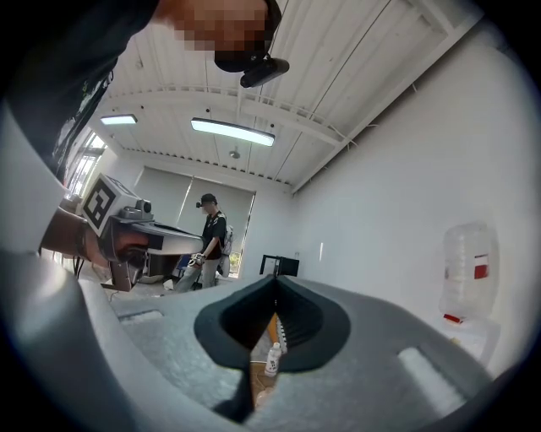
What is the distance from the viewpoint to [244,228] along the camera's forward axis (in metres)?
3.42

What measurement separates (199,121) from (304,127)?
1.54 metres

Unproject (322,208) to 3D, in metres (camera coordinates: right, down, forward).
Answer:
(0.922, -0.054, 2.222)

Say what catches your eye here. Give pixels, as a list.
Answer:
- small white bottle [273, 358]
- water jug [469, 271]

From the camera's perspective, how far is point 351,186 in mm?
1604

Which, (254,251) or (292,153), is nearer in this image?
(292,153)

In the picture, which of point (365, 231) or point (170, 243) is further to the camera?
point (365, 231)

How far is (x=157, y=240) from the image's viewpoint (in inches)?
4.82

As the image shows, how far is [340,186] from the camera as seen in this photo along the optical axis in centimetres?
185.1

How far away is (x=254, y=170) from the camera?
3.35 metres

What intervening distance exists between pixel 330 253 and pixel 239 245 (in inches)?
91.71

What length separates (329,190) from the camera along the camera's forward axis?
2.14 m

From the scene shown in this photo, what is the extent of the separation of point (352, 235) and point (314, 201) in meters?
1.32

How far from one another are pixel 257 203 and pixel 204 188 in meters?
1.65

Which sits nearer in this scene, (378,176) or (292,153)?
(378,176)

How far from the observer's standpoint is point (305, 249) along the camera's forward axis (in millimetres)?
2456

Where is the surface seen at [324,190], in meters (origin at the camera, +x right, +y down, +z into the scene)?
(0.999, -0.413, 2.308)

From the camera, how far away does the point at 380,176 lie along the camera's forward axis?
3.718ft
